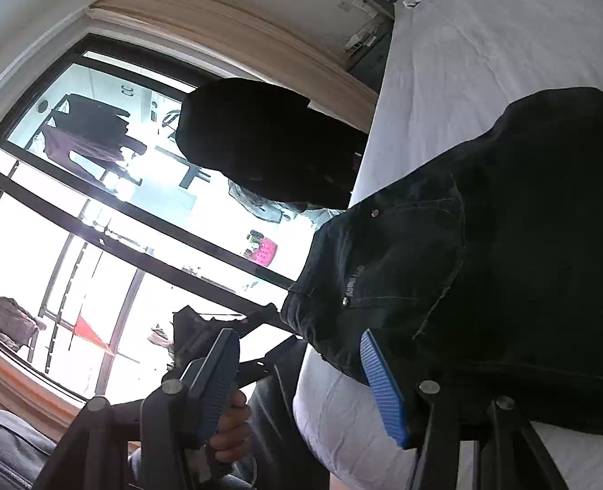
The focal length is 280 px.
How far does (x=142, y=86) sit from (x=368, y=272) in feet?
5.498

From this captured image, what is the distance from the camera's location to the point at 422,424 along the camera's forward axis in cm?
6.5

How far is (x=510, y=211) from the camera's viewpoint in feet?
0.532

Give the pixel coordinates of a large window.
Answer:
[51,220]

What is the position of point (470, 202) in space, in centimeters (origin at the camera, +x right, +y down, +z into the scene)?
(14.0, -3.7, 19.7)

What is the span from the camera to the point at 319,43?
59.71 inches

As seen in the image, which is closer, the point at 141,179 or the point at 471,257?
the point at 471,257

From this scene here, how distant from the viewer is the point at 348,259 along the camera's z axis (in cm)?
32.1

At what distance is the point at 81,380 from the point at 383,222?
9.709ft

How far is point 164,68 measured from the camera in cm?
131.0

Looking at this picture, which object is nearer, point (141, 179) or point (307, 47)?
point (307, 47)

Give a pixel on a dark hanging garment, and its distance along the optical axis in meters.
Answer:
(261, 139), 1.039 meters

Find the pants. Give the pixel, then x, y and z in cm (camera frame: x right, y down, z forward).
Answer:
(523, 265), at (14.8, 1.1, 14.1)

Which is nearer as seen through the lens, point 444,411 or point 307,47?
point 444,411

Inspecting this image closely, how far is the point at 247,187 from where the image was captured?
1.130m

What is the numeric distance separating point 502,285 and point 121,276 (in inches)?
109.02

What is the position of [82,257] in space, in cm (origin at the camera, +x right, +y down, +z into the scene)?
(-208.0, 9.2, 203.2)

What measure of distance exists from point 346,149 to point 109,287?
7.785ft

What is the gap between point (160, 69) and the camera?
1.301 meters

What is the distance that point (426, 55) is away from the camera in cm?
46.7
